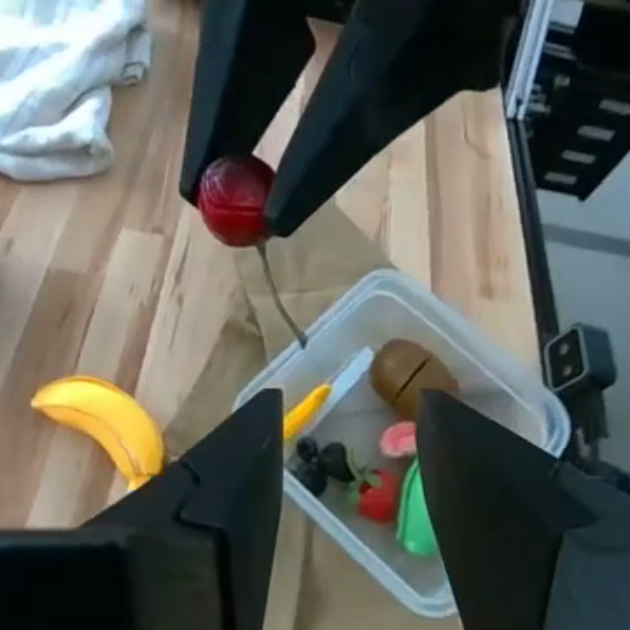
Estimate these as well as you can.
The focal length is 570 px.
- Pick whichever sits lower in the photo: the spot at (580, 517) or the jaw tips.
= the spot at (580, 517)
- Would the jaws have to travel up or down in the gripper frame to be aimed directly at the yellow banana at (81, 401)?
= down
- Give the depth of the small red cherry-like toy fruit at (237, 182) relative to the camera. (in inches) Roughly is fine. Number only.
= 6
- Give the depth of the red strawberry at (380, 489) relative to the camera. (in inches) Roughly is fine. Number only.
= 15
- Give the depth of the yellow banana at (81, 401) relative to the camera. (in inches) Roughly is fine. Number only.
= 14
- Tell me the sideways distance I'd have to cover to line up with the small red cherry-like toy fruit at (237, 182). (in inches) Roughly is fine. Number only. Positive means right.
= -1
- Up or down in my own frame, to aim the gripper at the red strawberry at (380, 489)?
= down
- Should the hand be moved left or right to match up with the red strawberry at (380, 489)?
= right
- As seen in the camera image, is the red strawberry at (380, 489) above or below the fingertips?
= below
